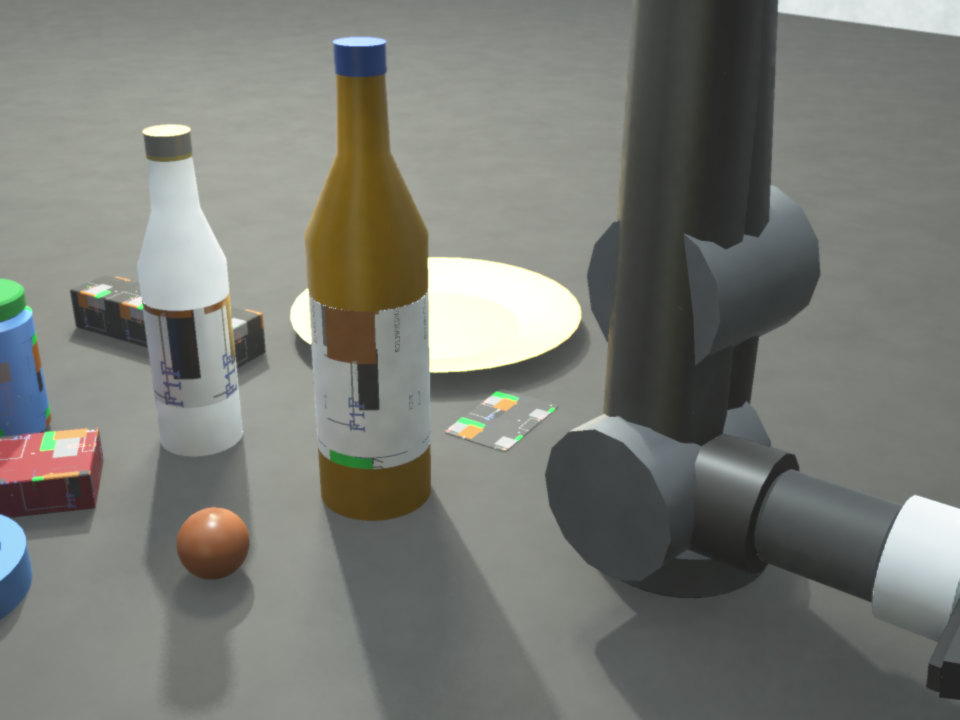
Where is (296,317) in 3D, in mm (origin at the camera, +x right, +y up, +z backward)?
(-165, 38, -965)

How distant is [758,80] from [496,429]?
36.2cm

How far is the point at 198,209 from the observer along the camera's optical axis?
2.394 feet

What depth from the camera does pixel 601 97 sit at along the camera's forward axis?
1.906 meters

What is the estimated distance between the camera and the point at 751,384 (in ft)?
2.047

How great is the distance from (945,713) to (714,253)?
26.7 centimetres

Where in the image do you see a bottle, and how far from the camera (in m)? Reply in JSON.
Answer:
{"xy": [369, 308], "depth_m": 0.643}

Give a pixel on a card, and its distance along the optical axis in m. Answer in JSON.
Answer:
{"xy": [501, 420], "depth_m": 0.833}

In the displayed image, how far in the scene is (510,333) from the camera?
97.3 centimetres

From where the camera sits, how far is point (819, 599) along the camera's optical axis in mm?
640

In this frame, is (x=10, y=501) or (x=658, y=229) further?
(x=10, y=501)

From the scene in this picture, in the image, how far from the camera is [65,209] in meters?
1.298

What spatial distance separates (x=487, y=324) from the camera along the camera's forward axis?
991 millimetres

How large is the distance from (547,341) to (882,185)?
72.2 cm

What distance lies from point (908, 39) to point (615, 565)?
7.559 ft

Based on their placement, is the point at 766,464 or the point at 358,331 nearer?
the point at 766,464

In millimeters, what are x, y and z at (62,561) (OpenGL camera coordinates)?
(-259, -125, -666)

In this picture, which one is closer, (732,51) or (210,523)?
(732,51)

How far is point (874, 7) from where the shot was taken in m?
2.714
